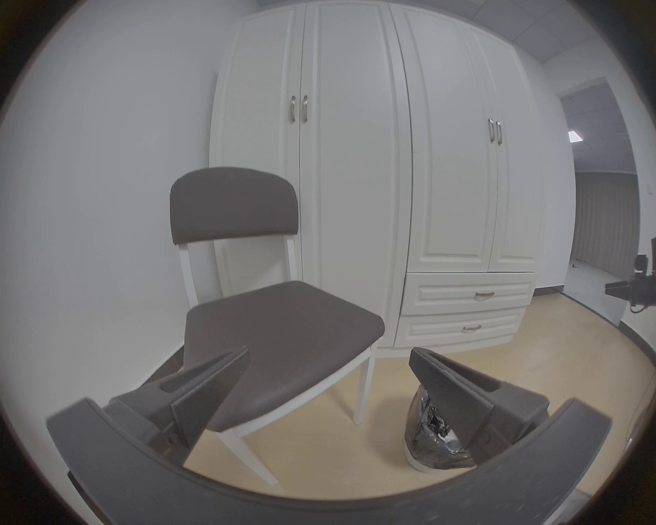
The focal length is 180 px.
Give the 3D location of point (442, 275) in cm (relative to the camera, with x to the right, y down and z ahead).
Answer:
(45.3, 4.8, 62.4)

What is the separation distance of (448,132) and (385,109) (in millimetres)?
250

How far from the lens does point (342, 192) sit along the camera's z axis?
59.1 cm

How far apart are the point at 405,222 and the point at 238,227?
54.7 centimetres

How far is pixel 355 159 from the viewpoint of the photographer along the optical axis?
1.818 feet

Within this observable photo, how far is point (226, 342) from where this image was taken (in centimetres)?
28.3

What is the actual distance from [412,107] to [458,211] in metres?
0.422

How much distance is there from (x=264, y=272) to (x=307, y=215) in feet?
0.933

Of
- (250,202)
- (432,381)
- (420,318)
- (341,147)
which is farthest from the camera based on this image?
(420,318)

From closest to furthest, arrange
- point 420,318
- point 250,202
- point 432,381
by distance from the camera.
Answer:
point 432,381, point 250,202, point 420,318

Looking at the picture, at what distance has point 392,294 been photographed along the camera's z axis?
0.674 meters

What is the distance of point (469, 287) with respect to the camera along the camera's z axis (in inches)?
24.49

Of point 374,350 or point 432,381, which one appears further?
point 374,350

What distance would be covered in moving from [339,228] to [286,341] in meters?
0.437

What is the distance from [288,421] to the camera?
47.6cm

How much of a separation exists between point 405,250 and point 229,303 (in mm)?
602

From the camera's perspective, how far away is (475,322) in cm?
67.3

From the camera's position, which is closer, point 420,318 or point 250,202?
point 250,202

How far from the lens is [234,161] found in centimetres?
58.8

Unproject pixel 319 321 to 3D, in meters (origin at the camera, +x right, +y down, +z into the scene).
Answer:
(-0.016, 0.123, 0.367)

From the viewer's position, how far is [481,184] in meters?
0.519

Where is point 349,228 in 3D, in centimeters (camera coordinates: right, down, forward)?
(7.7, -12.5, 62.3)
